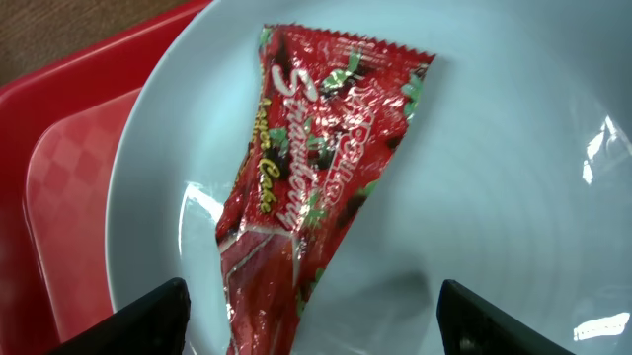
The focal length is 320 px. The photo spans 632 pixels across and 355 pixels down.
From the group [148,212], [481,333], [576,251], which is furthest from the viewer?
[148,212]

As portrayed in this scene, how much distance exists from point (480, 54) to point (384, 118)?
33 mm

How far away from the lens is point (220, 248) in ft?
0.361

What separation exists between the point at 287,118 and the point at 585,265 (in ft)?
0.323

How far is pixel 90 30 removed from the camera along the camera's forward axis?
0.139m

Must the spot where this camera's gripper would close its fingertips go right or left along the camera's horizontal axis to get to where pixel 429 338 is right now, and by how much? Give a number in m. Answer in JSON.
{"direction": "right", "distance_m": 0.038}

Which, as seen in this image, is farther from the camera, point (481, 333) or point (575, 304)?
point (575, 304)

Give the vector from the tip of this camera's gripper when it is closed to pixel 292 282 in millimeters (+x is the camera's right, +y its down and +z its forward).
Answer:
(-6, -1, 8)

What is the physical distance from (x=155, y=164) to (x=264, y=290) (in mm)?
57

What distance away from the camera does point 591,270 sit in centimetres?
9.2

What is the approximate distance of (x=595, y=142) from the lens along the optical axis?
3.59 inches

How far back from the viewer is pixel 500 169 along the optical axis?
96 millimetres

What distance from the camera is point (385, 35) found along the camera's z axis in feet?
0.318

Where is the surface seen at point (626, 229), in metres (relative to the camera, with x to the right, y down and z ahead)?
(0.088, 0.015, 0.090)

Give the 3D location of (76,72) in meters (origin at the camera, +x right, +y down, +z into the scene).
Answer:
(-0.091, -0.040, 0.122)

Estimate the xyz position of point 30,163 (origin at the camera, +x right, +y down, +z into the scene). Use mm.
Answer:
(-128, -6, 143)

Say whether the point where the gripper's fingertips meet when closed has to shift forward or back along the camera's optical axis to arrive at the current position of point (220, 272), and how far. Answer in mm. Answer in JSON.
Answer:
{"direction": "forward", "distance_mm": 21}

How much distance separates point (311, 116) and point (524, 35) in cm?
6.6

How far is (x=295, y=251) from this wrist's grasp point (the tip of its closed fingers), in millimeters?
14

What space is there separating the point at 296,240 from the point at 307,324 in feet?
0.111

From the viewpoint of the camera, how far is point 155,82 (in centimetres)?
10.2

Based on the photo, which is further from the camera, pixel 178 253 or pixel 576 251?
pixel 178 253

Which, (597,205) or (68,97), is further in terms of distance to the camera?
(68,97)

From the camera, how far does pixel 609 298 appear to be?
92 millimetres

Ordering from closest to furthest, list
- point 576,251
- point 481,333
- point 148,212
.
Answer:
point 481,333 < point 576,251 < point 148,212

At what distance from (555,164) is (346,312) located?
0.080 metres

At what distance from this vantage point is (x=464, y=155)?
0.098 meters
